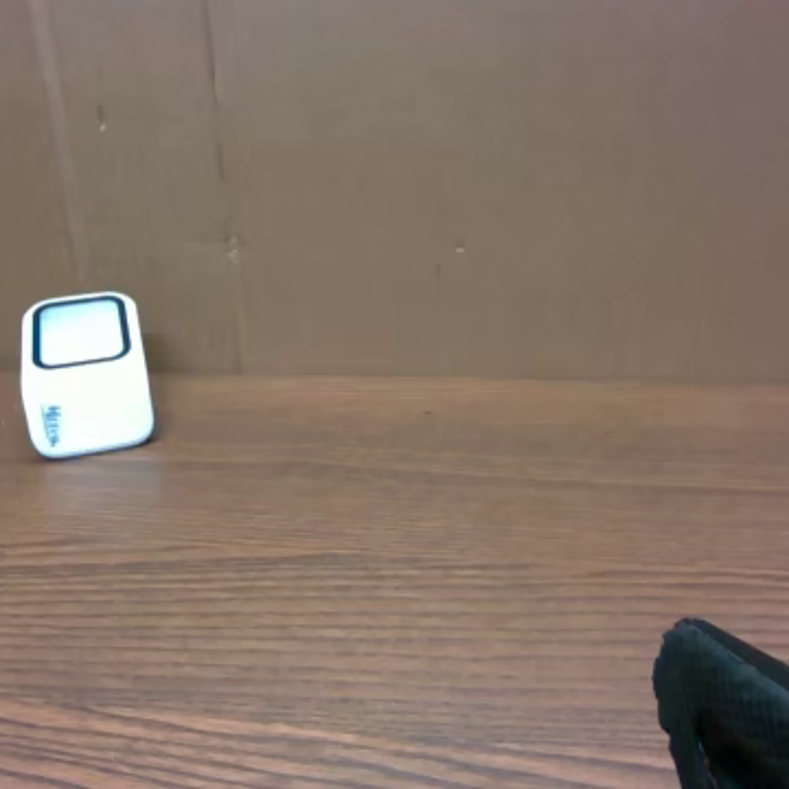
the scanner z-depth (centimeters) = 52.0
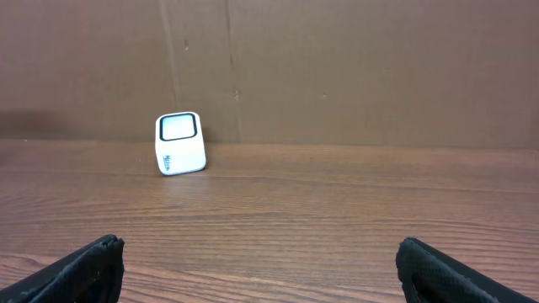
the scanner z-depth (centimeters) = 52.0
